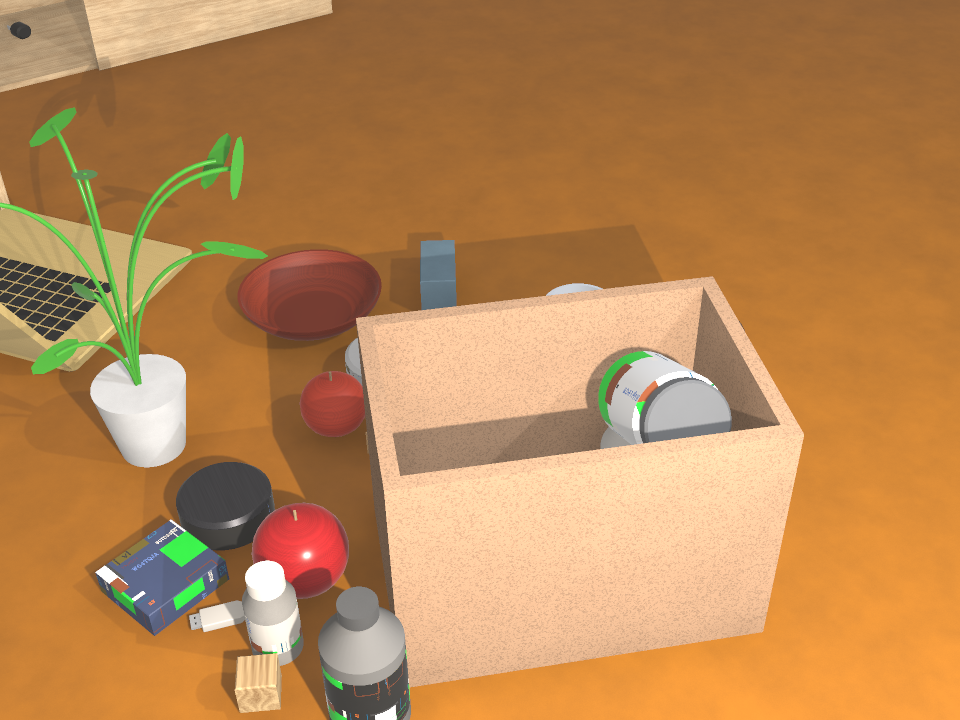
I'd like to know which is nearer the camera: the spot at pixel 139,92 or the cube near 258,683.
The cube near 258,683
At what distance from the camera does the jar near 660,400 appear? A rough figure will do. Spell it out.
Eighty-nine centimetres
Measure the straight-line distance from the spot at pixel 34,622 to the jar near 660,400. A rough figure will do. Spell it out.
Fifty-six centimetres
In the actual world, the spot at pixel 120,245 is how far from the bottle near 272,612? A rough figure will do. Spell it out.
Sixty-six centimetres
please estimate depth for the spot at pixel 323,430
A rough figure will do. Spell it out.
One hundred sixteen centimetres
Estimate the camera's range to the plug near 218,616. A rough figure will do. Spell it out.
One hundred centimetres
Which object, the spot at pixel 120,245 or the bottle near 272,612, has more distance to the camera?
The spot at pixel 120,245
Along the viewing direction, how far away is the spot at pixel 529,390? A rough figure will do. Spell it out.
One hundred three centimetres
